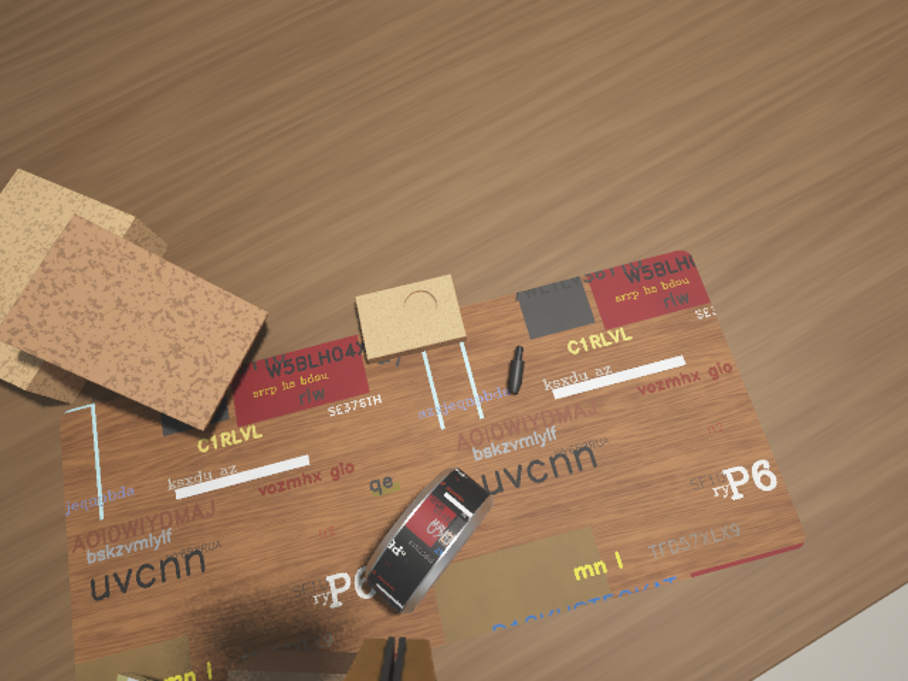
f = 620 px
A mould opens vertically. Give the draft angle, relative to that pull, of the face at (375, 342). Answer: 90°
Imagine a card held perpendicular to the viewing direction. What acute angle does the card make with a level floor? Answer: 17°
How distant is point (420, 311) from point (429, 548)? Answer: 17.7 cm
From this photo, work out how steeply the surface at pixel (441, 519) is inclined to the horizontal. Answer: 19°
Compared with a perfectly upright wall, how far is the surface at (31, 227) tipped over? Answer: 90°
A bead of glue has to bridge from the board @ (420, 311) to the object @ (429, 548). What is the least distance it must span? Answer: 9.2 cm
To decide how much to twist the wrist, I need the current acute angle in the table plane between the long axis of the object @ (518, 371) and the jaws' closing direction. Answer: 82°
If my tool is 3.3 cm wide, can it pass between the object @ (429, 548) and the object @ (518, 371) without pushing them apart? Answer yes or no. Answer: yes
